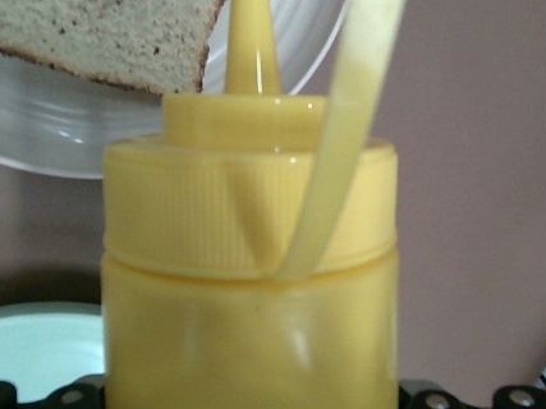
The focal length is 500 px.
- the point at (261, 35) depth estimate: 99 mm
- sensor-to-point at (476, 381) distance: 508 mm
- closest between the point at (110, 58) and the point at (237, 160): the point at (237, 160)
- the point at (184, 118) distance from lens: 85 mm
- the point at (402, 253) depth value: 356 mm
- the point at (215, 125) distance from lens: 82 mm
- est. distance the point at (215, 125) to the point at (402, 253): 297 mm
